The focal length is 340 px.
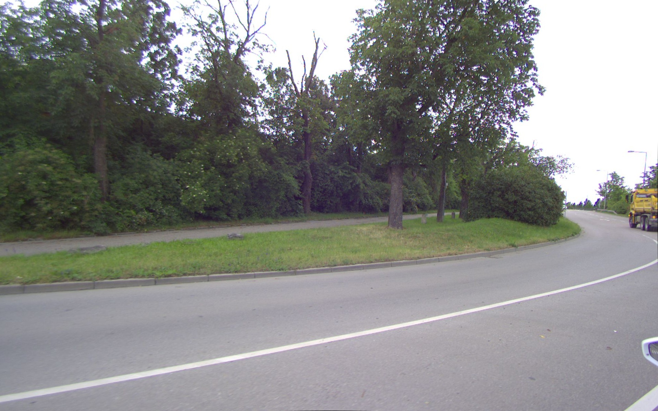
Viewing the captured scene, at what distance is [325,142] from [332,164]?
6238mm

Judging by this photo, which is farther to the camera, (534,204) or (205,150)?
(534,204)

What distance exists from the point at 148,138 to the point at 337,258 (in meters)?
18.0

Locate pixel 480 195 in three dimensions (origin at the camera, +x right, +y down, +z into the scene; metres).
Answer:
(9.82, -0.79, 22.18)

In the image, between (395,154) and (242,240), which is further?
(395,154)

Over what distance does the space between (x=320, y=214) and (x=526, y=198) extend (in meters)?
13.5

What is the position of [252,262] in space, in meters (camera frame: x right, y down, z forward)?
(-1.89, 1.27, 8.13)

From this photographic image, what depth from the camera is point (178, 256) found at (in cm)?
821

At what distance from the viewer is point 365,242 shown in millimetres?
12035

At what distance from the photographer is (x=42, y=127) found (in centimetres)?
1397

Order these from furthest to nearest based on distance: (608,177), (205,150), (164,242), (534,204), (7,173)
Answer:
(608,177)
(534,204)
(205,150)
(7,173)
(164,242)

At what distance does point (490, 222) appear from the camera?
707 inches

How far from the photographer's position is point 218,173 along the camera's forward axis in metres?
17.7

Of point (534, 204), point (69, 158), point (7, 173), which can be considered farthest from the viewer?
point (534, 204)

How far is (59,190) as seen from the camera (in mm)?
12009

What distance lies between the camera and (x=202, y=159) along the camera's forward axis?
1740cm

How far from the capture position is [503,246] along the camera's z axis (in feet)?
44.0

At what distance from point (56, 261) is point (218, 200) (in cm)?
1047

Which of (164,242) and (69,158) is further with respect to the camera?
(69,158)

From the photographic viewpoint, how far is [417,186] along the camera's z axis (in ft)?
133

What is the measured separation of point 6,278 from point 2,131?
10.4m

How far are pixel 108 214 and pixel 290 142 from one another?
14109mm

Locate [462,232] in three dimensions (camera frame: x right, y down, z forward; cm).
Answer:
(570, 100, 1470)
